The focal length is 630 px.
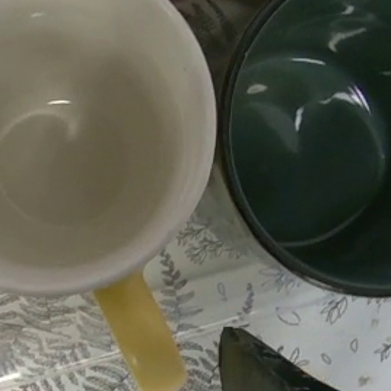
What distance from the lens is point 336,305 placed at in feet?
0.87

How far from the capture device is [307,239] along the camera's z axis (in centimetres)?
25.1

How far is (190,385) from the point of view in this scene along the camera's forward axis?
0.25 meters

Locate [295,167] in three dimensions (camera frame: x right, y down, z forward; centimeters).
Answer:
(3.7, -1.0, 25.4)

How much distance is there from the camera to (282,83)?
0.830ft

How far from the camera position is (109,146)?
0.808 feet

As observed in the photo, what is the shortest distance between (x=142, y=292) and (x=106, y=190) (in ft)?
0.30

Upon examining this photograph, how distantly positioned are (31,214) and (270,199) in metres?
0.09

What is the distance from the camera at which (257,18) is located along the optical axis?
0.17 metres

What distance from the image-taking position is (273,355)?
0.395ft

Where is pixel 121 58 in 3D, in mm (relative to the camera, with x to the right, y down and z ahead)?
(-20, -35, 167)

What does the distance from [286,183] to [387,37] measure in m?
0.07

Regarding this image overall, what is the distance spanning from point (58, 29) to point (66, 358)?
0.14m

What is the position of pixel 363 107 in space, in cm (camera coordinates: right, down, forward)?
(6.3, -3.3, 25.8)

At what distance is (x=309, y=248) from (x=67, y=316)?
0.320 ft

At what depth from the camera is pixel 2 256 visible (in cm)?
14.8

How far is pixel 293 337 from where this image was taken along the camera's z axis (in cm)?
26.1
